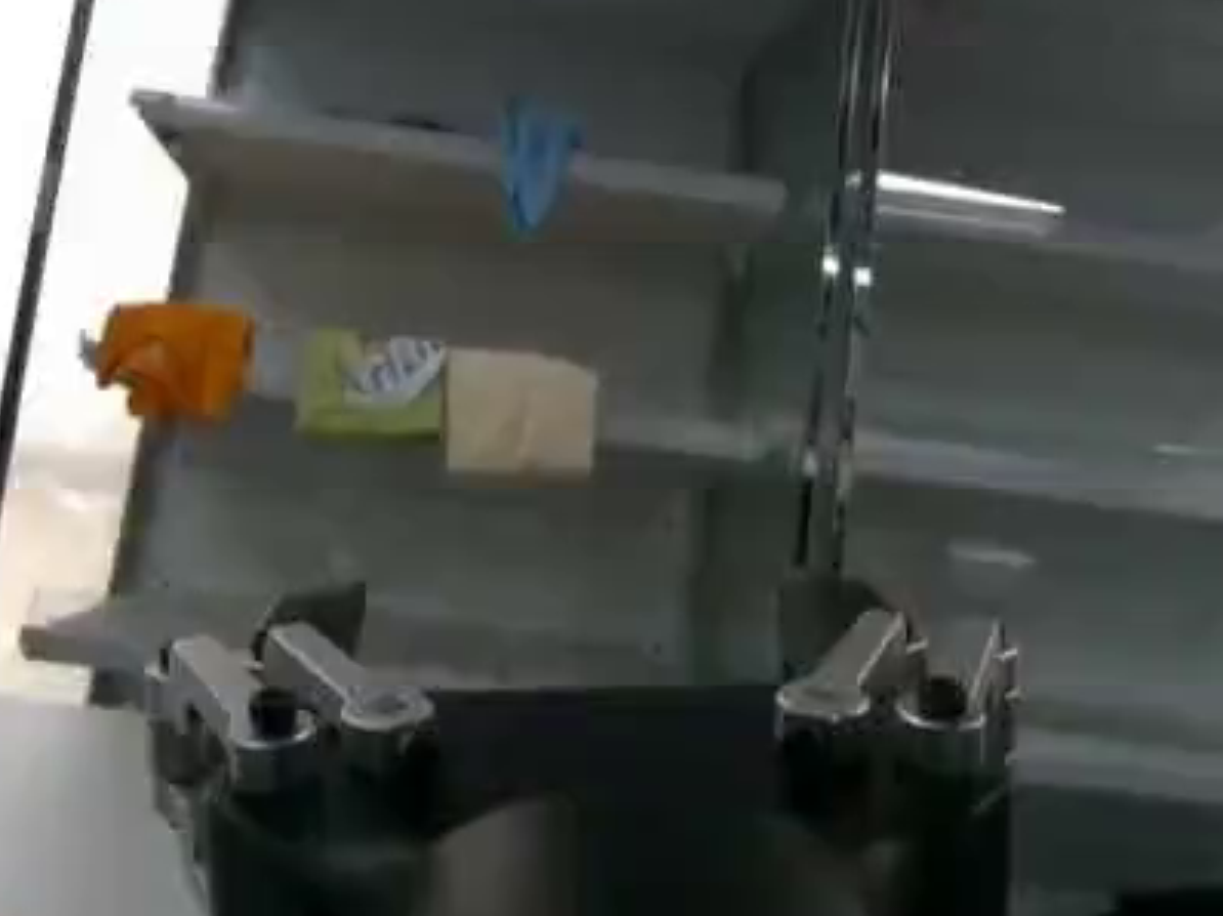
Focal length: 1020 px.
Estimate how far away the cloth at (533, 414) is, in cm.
130.4
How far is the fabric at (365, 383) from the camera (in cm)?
129.3
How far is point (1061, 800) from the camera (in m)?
1.32
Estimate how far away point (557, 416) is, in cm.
130.4
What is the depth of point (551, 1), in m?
1.66
